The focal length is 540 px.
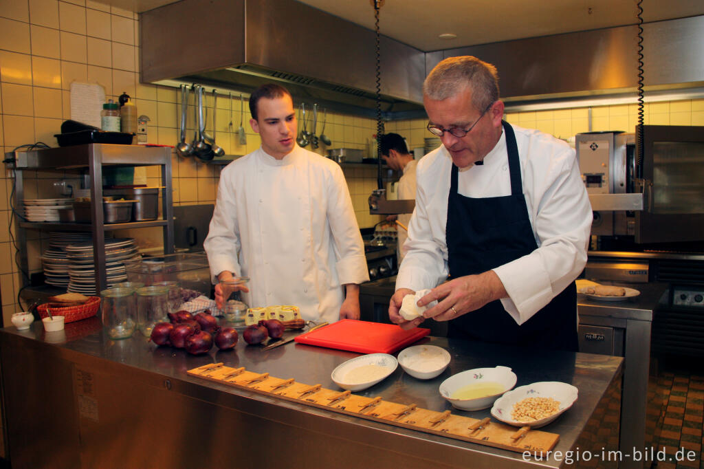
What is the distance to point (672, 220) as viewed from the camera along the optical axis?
3930 millimetres

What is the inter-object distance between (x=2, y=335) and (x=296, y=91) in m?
2.96

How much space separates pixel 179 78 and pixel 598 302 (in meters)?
2.98

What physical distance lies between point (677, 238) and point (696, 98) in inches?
67.2

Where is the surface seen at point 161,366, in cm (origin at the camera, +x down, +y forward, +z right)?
(40, 166, -58)

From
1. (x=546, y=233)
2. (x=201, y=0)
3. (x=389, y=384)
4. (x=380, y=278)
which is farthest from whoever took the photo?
(x=380, y=278)

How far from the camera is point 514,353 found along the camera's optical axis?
5.46ft

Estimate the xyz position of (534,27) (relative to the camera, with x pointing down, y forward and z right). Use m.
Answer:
(-1.77, 4.64, 1.56)

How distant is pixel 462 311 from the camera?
1.53 metres

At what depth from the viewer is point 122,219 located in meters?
3.12

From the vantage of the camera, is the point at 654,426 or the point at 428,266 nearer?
the point at 428,266

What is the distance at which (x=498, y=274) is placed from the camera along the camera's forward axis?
5.19 ft

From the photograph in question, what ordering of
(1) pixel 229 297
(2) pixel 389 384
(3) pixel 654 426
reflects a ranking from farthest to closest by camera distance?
(3) pixel 654 426, (1) pixel 229 297, (2) pixel 389 384

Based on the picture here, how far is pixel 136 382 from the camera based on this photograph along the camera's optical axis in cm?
168

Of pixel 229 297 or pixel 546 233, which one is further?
pixel 229 297

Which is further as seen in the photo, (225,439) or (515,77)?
(515,77)

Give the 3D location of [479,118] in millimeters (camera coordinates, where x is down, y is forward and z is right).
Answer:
(-358, 1680, 395)

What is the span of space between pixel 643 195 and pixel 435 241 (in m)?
1.53

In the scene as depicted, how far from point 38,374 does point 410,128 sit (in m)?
5.05

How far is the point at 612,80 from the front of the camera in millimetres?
4645

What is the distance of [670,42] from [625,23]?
15.1 inches

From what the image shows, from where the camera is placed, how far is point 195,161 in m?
4.09

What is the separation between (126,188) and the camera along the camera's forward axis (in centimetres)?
322
